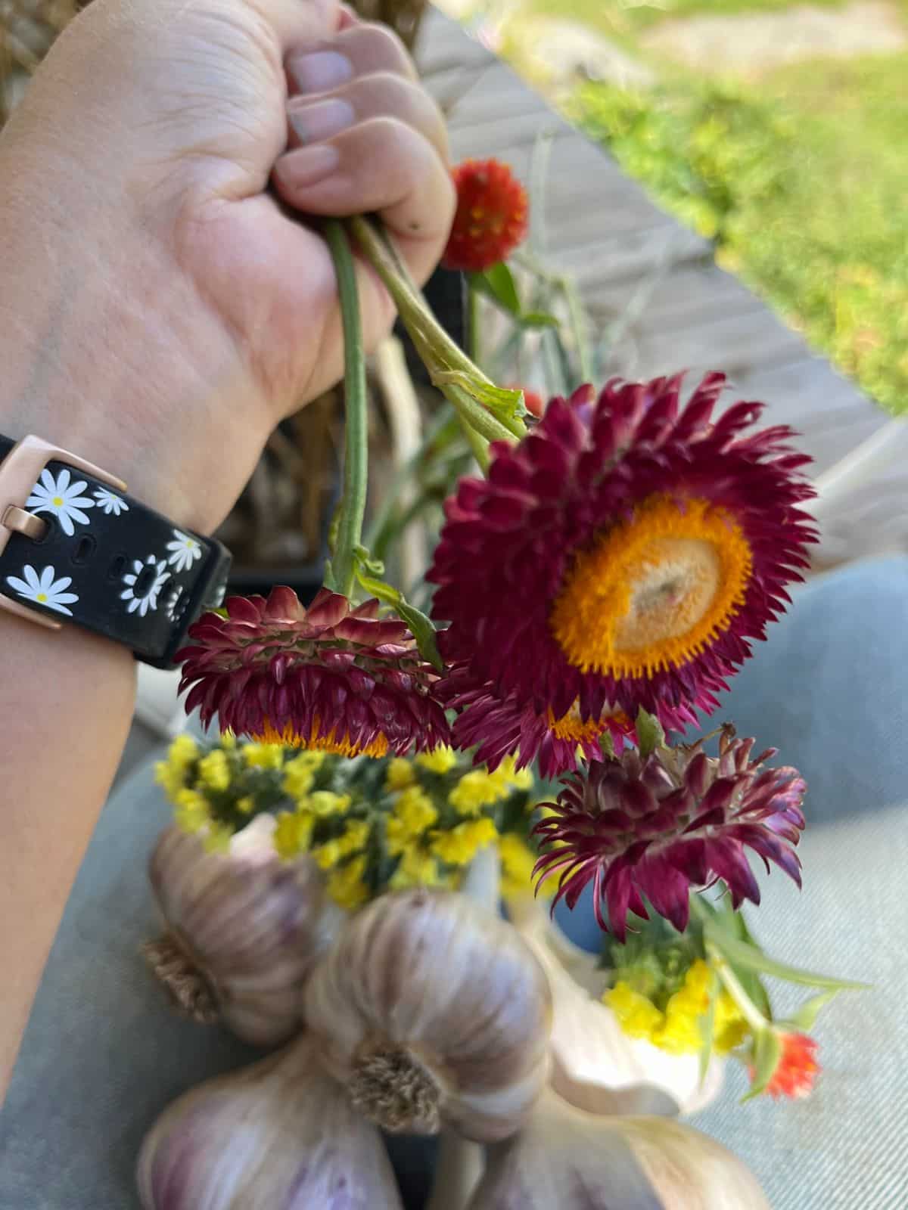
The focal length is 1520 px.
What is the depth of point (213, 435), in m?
0.304
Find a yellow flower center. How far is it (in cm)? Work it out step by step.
Pixel: (654, 590)
Edge pixels: (567, 655), (738, 526)
Apparent span = √((738 - 567)² + (655 - 526)²) = 214 px
Real span ≈ 2.9 cm
Depth = focal length · real span / apparent span = 1520 · 2.9 / 214 = 20.6 cm
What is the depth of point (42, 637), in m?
0.266
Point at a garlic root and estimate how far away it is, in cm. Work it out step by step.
Pixel: (433, 1016)
Edge pixels: (352, 917), (520, 1123)
Apparent span = √((520 - 352)² + (1123 - 917)²) = 266 px
Real span ≈ 5.0 cm
Depth = focal length · real span / apparent span = 1520 · 5.0 / 266 = 28.6 cm
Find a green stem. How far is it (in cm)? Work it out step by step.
Pixel: (350, 415)
Edge pixels: (336, 219), (350, 593)
Apparent span = √((350 - 336)² + (593 - 219)²) = 374 px
Real span ≈ 6.0 cm
Depth = focal length · real span / apparent span = 1520 · 6.0 / 374 = 24.4 cm
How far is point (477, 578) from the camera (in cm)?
19.4
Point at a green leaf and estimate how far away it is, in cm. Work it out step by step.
Pixel: (770, 965)
Edge pixels: (707, 937), (867, 990)
Apparent span = √((867 - 707)² + (990 - 937)²) = 169 px
Real span ≈ 3.1 cm
Depth = focal length · real span / apparent span = 1520 · 3.1 / 169 = 27.9 cm
